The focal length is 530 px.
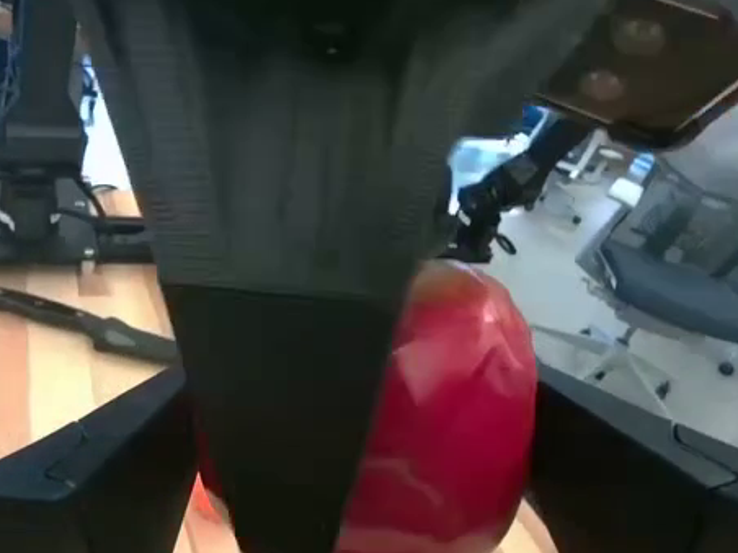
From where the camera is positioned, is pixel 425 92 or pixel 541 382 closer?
pixel 425 92

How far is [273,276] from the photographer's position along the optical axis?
0.202 feet

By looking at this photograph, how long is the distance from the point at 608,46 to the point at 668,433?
83 millimetres

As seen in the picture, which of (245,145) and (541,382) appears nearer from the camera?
(245,145)

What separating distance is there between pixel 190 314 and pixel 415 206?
0.030 m

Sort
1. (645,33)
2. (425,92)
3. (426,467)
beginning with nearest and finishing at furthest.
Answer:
(425,92), (426,467), (645,33)

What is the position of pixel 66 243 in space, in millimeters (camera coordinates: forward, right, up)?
(503, -304, 33)

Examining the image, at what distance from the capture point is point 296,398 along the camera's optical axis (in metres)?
0.065

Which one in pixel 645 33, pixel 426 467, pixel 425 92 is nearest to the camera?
pixel 425 92

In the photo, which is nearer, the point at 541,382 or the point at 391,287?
the point at 391,287

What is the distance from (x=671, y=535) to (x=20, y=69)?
1.655 feet

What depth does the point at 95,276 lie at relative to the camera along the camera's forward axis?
51.2 cm

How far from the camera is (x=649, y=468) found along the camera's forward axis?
7.0 centimetres

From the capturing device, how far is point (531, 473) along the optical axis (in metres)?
0.095

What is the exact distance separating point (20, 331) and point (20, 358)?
0.109ft

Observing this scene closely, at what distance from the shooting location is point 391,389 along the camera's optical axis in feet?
0.253

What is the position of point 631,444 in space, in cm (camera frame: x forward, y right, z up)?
(7.3, 3.4, -2.2)

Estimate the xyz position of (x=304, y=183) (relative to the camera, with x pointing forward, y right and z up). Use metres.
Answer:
(0.061, -0.008, 0.011)

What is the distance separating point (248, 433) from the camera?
0.066 m

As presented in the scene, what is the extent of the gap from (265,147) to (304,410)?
0.032 m

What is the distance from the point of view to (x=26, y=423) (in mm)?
351

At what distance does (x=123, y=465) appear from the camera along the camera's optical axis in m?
0.063

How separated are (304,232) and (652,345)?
2738mm
